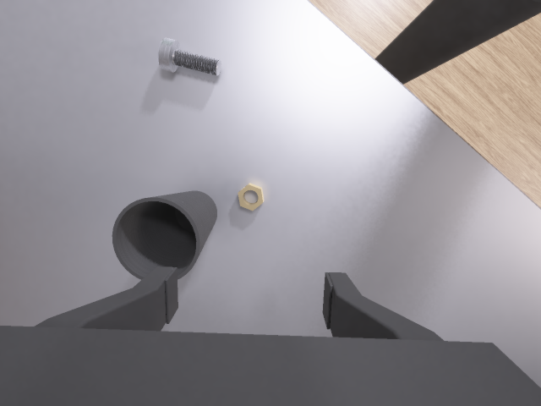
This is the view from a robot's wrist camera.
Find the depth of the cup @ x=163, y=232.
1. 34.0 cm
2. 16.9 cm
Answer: 1. 34.0 cm
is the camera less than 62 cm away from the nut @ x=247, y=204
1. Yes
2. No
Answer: 1. Yes
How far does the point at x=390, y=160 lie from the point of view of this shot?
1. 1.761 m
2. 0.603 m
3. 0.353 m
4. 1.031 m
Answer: 3. 0.353 m
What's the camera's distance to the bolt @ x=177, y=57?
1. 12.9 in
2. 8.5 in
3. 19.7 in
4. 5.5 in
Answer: 1. 12.9 in
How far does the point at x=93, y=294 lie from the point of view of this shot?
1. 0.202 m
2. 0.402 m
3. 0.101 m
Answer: 2. 0.402 m
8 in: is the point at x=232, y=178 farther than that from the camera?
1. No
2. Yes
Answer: 2. Yes
